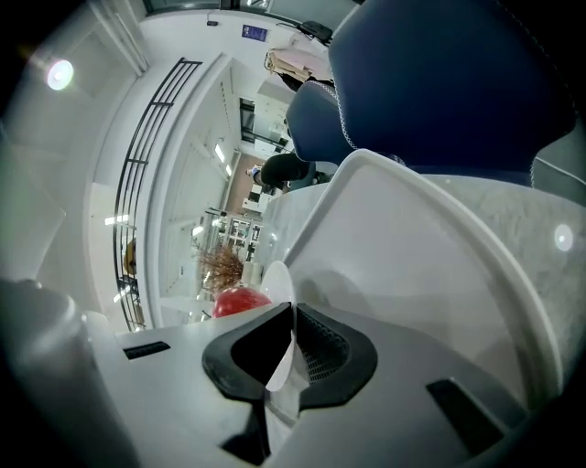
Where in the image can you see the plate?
[276, 279]

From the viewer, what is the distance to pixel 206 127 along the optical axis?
2.605 metres

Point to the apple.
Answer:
(240, 301)

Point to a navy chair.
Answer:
(439, 83)

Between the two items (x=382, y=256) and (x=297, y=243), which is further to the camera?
(x=297, y=243)

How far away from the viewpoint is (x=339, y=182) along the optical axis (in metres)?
0.157

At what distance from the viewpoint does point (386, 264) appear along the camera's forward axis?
3.82 inches

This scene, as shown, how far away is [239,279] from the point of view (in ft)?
1.768

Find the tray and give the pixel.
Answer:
(412, 266)

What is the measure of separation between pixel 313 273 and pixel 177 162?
3.026 meters

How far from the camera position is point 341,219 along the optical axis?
0.520ft

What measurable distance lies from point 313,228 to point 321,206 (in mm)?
37

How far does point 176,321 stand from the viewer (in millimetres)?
3256

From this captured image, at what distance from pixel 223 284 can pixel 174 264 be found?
387.9 centimetres

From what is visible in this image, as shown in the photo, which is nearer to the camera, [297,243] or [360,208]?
[360,208]

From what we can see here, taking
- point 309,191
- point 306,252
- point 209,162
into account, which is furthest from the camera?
point 209,162

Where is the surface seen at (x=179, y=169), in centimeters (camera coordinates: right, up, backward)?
(-241.9, 143.9, -227.6)

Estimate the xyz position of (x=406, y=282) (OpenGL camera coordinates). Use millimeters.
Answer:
(82, -33, -82)

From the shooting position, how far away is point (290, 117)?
0.480 m

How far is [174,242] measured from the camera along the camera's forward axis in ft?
9.481

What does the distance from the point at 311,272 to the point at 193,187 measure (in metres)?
4.410
